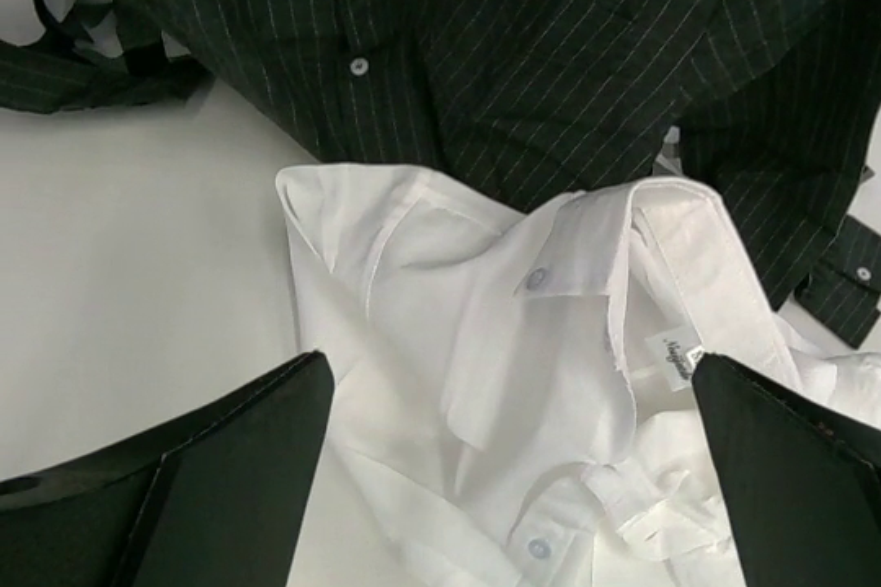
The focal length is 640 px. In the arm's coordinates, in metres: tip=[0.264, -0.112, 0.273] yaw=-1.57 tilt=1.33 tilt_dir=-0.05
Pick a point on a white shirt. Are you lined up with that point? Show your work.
White shirt: pixel (516, 431)
Where the gripper would land if it went straight down: (431, 513)
Gap right in the image ≈ 0.034 m
Gap up in the image ≈ 0.031 m
Image right, in the arm's axes = (cos(yaw), sin(yaw)) = (cos(-1.57), sin(-1.57)) = (0.001, -1.000)
Image up, in the arm's axes = (-sin(yaw), cos(yaw)) = (1.000, 0.001)
Move = gap right × image right + gap up × image up = 0.034 × (0.001, -1.000) + 0.031 × (1.000, 0.001) = (0.031, -0.034) m
Goal = tip + move = (0.264, -0.112) + (0.031, -0.034) = (0.295, -0.146) m
Length of the move = √(0.031² + (-0.034)²) = 0.046 m
Lined up (within 0.02 m)? 0.046 ≥ 0.02, so no
